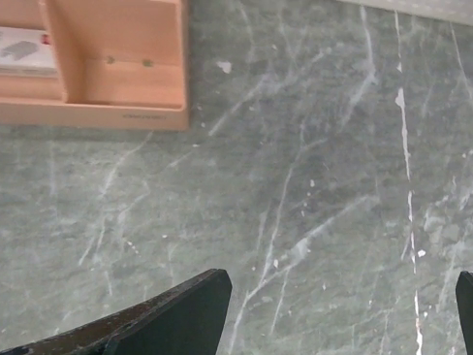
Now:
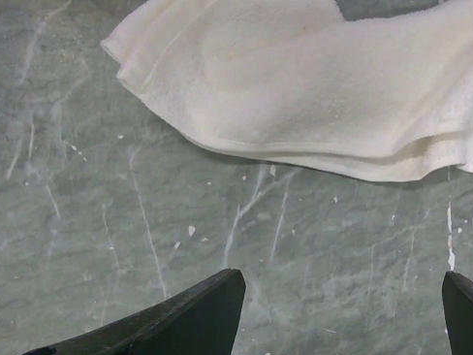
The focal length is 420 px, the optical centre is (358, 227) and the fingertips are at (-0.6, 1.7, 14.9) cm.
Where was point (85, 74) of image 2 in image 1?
[145, 192]
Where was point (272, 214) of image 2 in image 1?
[274, 298]
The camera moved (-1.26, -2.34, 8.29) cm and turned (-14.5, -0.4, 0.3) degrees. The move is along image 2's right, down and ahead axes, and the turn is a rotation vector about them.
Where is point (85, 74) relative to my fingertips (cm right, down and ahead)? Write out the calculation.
Same point in image 1: (145, 192)
Lens distortion: small
With the camera's turn undone = (145, 192) rotated by (14.5, 0.4, -0.3) degrees = (137, 82)
Parallax in x = 137 - 85 = 52 px
Pixels from centre = 137 - 358 = -221 px
Depth = (focal length * move right - pixels from centre * move ahead) / parallax = (420 * (-1.26) - (-221) * 8.29) / 52 = (-529.2 - (-1832.09)) / 52 = 1302.89 / 52 = 25.1 cm
Right of the camera ≈ -16.6 cm
Down from the camera ≈ -9.3 cm
From the fingertips = (right, down, depth) - fingertips = (-16.6, -9.3, 25.1) - (-0.6, 1.7, 14.9) = (-16.0, -11.0, 10.2) cm
Between the fingers? no
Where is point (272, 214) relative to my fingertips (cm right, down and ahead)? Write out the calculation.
Same point in image 1: (274, 298)
Lens distortion: small
With the camera's turn undone = (274, 298) rotated by (14.5, 0.4, -0.3) degrees = (278, 191)
Parallax in y = 191 - 214 = -23 px
Pixels from centre = 191 - 227 = -36 px
Depth = (focal length * move down - pixels from centre * move ahead) / parallax = (420 * (-2.34) - (-36) * 8.29) / (-23) = (-982.8 - (-298.44)) / (-23) = -684.36 / (-23) = 29.8 cm
Right of the camera = (x - centre x) * depth / focal length = (272 - 358) * 29.8 / 420 = -6.1 cm
Down from the camera = (y - centre y) * depth / focal length = (214 - 227) * 29.8 / 420 = -0.9 cm
From the fingertips = (right, down, depth) - fingertips = (-6.1, -0.9, 29.8) - (-0.6, 1.7, 14.9) = (-5.5, -2.6, 14.9) cm
Between the fingers? no
